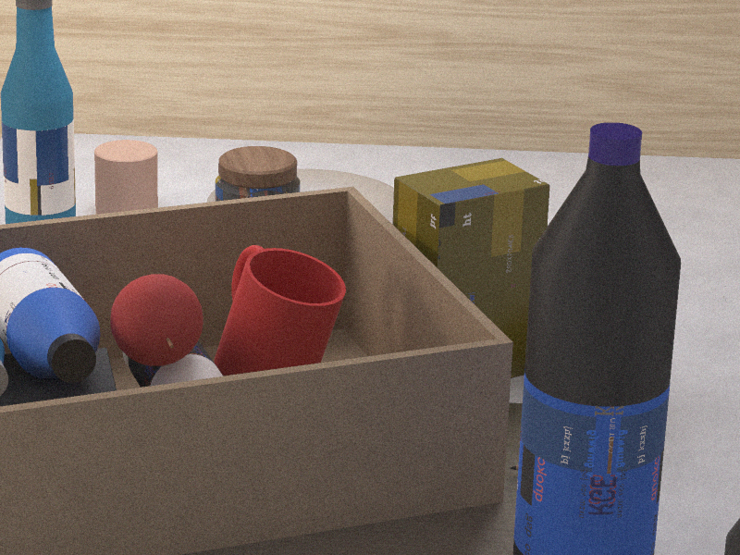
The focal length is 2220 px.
> How far apart, point to point, are point (413, 282) and the bottle @ (45, 318)? I need it in feet. Just the number.
0.9
> How far apart, point to point, are point (186, 57) and the mug @ (276, 318)? I need it in feet. Just the number.
2.1
> How far apart, point to point, are point (70, 187) and point (350, 417)? I need it in feet. Just the number.
1.7
> How far apart, point to point, are point (80, 129) and point (680, 88)? I need it in feet. Just the number.
1.9
> In this picture, how far from the camera is the mug @ (276, 318)? I need it in feet. Just the number.
5.1
> How far does the bottle @ (45, 318) lie from the point of view of this shot? I need it in feet. Just the number.
4.8
> camera to point (70, 187) distance pls
I need it in feet. Just the number.
6.1
